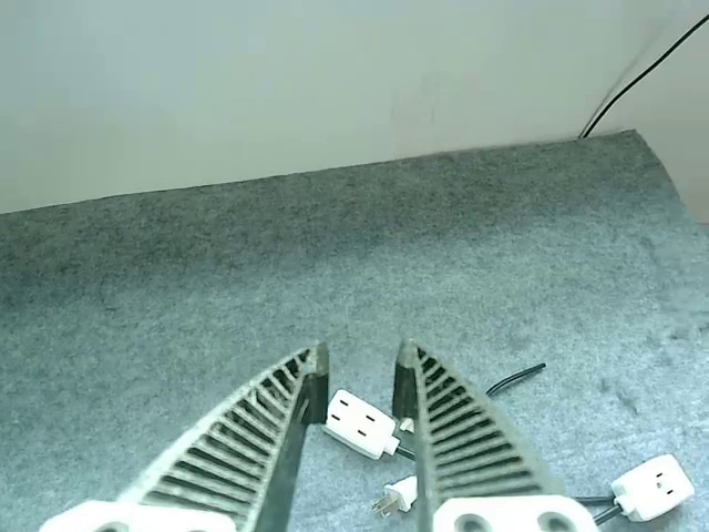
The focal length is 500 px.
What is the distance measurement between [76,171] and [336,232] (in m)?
0.23

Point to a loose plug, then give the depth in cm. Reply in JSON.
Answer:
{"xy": [390, 500], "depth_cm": 34.3}

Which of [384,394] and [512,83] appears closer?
[384,394]

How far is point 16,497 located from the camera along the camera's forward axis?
1.088 feet

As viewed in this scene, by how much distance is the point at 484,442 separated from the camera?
9.3 cm

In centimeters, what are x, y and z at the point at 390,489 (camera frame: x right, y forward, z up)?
(1.6, 34.5, -15.4)

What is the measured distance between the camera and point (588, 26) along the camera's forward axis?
0.44m

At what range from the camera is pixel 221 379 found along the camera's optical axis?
383 mm

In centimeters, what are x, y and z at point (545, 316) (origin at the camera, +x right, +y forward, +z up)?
(15.5, 43.7, -4.4)

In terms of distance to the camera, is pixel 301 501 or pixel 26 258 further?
pixel 26 258

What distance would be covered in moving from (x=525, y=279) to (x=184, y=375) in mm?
301

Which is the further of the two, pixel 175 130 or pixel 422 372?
pixel 175 130

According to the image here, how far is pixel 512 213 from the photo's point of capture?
0.49 metres

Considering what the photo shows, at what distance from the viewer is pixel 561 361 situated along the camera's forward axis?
1.370 feet

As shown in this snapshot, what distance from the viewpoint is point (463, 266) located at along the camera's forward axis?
45.4 centimetres

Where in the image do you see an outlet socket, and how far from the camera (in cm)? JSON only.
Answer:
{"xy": [360, 423], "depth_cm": 35.4}

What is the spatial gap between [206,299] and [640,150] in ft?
1.59

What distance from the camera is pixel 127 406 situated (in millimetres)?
368

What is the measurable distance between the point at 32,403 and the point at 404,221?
1.089ft
